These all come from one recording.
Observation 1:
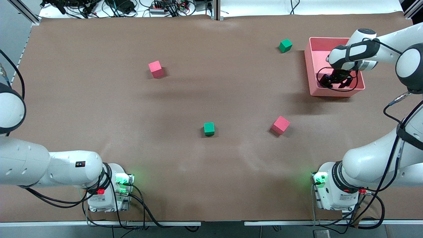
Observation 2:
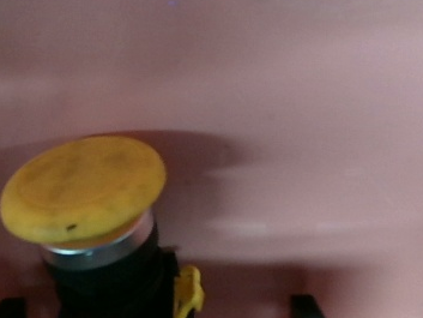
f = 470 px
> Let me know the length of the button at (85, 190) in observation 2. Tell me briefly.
The span of the button at (85, 190) in observation 2 along its longest direction is 1.6 inches.
